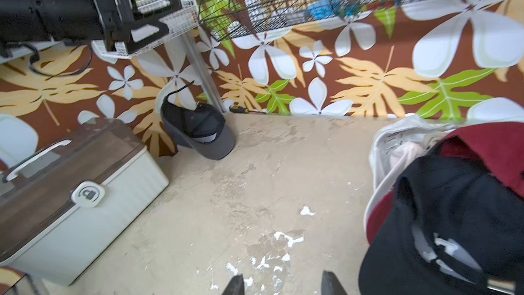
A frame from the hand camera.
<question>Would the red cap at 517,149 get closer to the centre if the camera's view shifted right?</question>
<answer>yes</answer>
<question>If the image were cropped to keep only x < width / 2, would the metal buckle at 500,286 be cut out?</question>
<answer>yes</answer>
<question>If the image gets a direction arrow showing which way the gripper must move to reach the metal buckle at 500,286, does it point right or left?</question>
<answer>right</answer>
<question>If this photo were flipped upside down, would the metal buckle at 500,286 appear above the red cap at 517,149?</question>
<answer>yes</answer>
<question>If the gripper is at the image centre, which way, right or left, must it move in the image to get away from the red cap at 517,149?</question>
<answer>left</answer>
